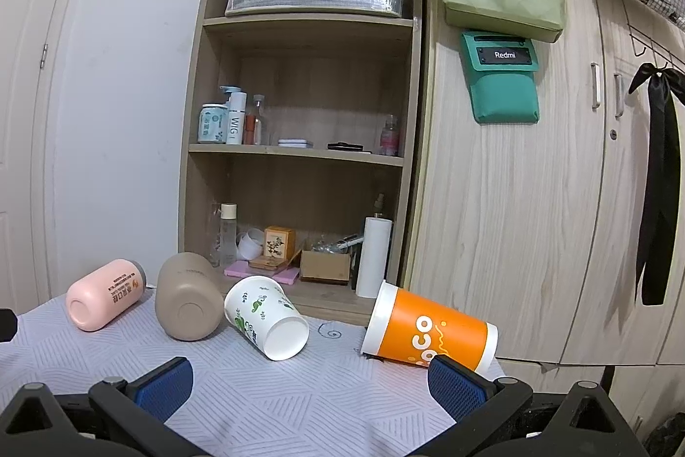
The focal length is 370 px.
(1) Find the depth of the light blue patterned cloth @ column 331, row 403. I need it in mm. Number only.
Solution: 302
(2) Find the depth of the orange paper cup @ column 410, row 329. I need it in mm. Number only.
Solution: 343
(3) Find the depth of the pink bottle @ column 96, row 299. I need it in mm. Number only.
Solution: 345
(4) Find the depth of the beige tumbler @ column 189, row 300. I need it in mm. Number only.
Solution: 355
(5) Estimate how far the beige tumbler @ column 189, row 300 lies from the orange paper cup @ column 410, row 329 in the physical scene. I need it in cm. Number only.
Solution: 22.1
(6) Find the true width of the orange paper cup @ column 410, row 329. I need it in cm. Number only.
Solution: 6.4
